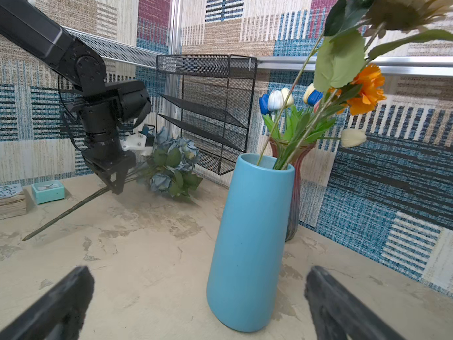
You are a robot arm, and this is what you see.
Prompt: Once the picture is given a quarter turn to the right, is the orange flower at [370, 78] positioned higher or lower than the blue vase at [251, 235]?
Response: Lower.

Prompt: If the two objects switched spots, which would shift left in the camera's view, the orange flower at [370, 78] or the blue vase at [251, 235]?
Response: The orange flower.

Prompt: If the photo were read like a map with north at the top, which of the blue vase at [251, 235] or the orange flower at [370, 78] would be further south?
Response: The blue vase.

